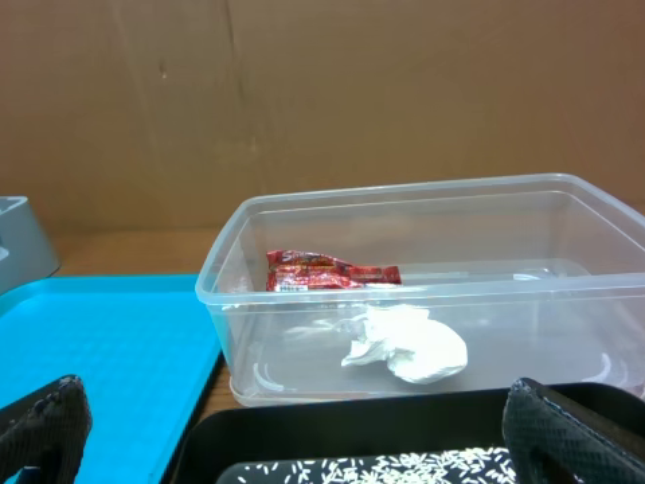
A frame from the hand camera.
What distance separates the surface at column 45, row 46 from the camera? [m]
about 0.551 m
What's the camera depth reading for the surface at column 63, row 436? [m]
about 0.082 m
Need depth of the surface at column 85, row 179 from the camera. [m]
about 0.638 m
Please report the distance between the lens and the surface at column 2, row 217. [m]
about 0.495 m
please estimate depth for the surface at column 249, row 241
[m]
about 0.419 m
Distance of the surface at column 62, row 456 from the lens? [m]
about 0.082 m
